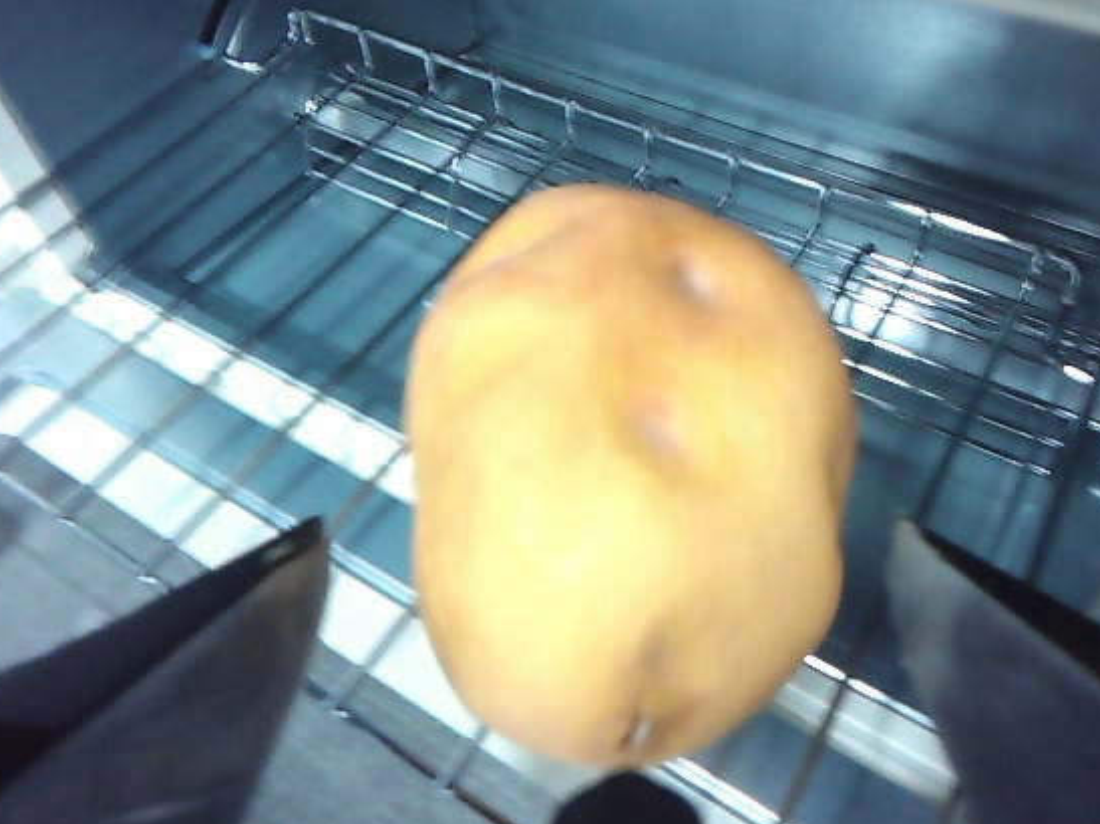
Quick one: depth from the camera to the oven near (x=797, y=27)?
Approx. 30.3 centimeters.

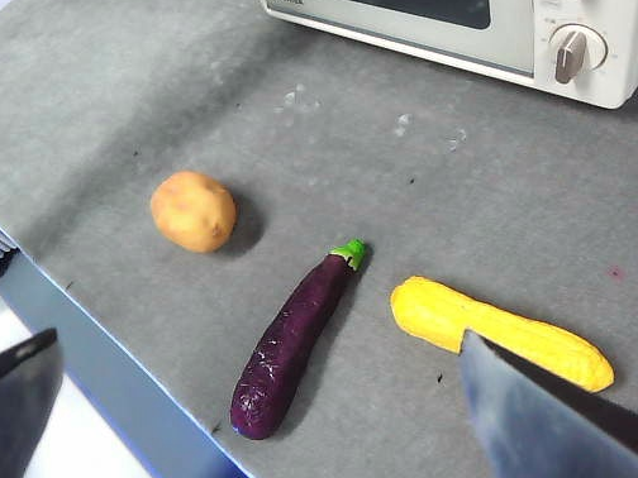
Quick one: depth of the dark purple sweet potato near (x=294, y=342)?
Approx. 39.3 centimeters.

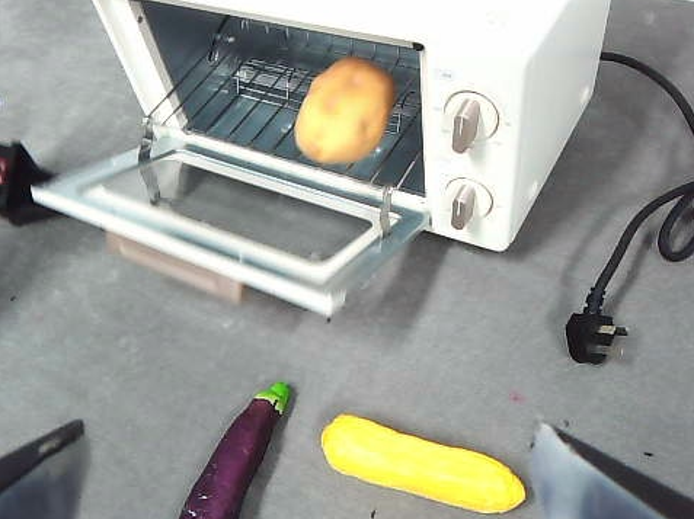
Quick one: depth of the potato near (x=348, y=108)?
Approx. 47.5 centimeters.

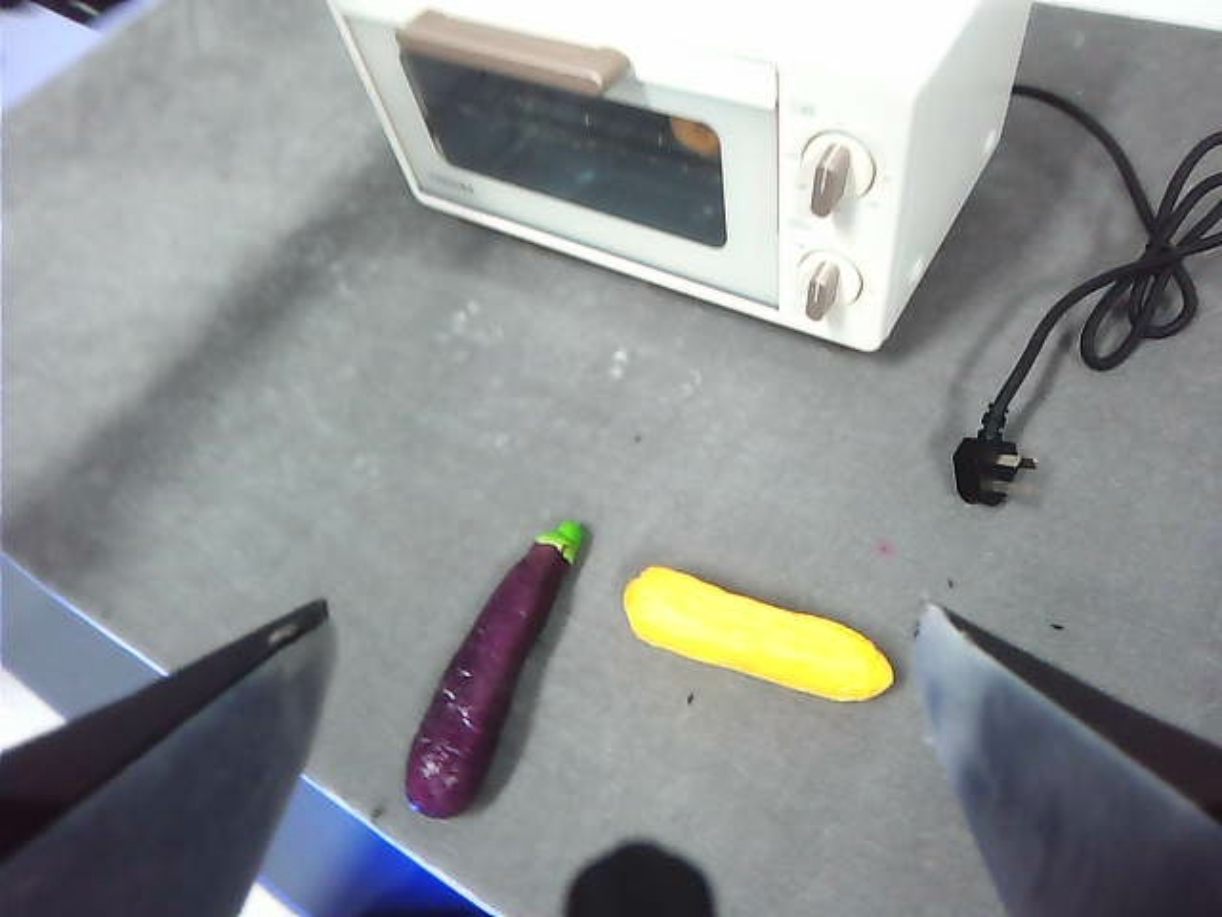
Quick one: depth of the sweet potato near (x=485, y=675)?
Approx. 41.9 centimeters.

